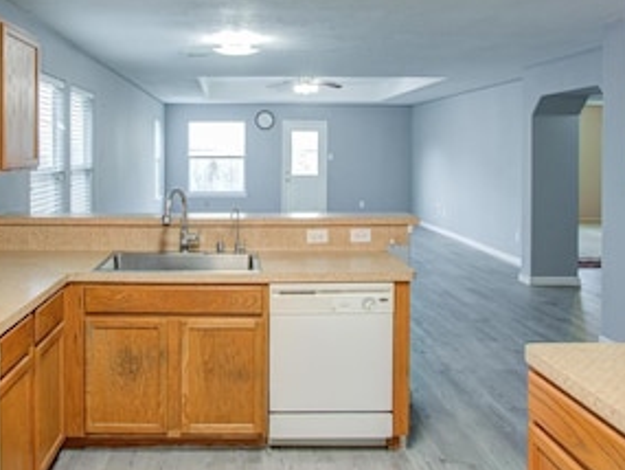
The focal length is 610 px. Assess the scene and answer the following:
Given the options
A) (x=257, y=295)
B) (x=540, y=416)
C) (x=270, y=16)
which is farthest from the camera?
(x=270, y=16)

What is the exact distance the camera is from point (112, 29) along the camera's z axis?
14.1 ft

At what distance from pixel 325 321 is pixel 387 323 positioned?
0.96 ft

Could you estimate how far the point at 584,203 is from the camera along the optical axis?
13.1m

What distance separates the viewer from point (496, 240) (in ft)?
28.8

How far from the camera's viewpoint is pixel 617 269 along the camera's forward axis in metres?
4.92

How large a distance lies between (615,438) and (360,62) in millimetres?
5209

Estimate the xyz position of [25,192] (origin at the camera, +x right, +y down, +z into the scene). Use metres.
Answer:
(-1.95, -0.29, 3.89)

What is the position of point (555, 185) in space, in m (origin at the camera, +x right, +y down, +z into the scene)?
(2.61, -0.59, 7.12)

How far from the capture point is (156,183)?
9.94 metres

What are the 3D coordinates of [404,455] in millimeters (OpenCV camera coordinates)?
(411, 1037, 3178)

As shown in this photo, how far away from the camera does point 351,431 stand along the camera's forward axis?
3139 mm

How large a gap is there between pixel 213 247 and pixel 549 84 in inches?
178

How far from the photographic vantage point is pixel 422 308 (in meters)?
5.97

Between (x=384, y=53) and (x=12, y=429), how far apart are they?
4619 mm

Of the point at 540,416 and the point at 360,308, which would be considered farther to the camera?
the point at 360,308

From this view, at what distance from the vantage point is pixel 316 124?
1171 centimetres

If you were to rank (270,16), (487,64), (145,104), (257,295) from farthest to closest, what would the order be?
(145,104) > (487,64) > (270,16) > (257,295)

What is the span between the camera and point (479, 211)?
9.29 meters

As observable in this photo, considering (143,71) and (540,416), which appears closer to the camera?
(540,416)

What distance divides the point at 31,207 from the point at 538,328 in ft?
13.7

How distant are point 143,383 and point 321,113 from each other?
9.33m

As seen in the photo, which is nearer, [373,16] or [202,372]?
[202,372]
